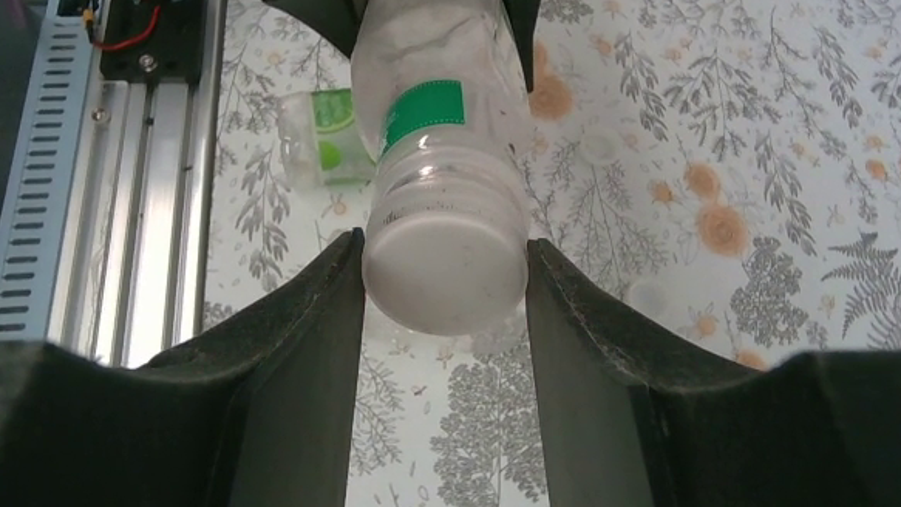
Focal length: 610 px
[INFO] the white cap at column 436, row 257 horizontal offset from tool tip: left: 0.1 inches
